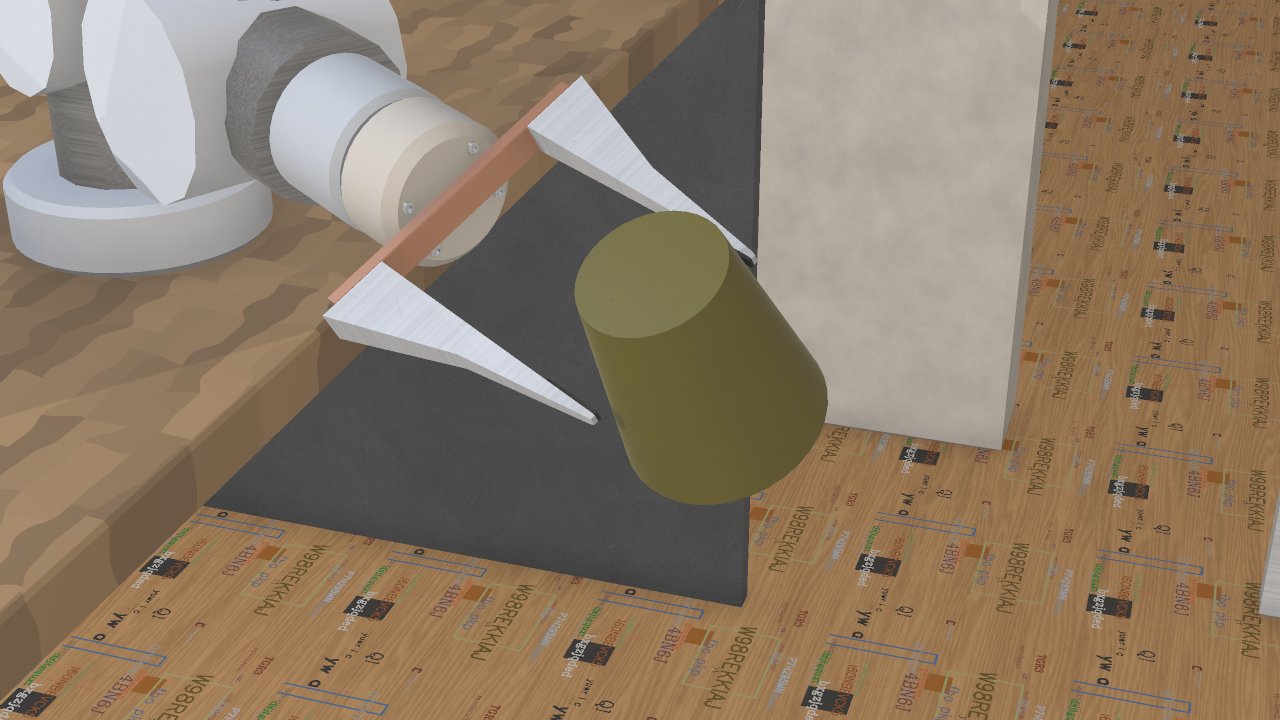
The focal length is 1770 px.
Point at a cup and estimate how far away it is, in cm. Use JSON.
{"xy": [697, 361], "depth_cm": 54.9}
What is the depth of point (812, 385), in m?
0.592
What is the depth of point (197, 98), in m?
0.707
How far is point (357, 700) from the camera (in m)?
1.541
